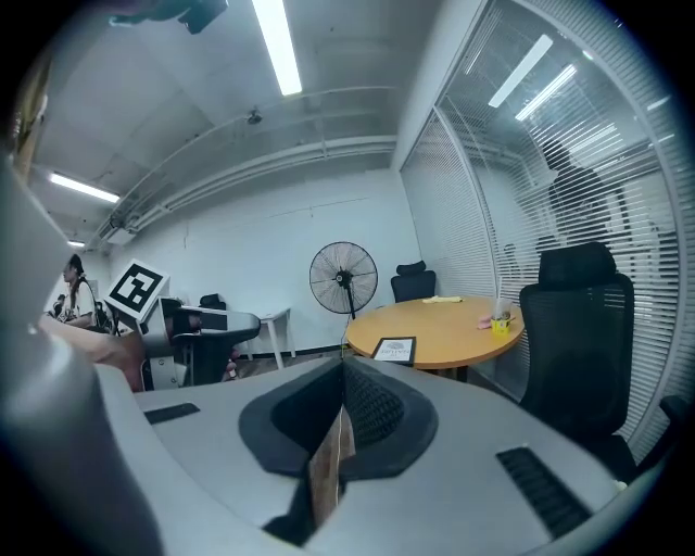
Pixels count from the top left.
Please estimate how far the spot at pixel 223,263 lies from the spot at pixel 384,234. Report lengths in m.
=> 2.574 metres
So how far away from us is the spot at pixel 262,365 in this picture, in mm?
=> 2022 millimetres
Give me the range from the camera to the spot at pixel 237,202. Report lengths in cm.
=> 233.4 centimetres
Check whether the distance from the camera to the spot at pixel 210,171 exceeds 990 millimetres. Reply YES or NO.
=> YES
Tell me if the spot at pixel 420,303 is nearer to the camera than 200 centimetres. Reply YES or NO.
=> YES
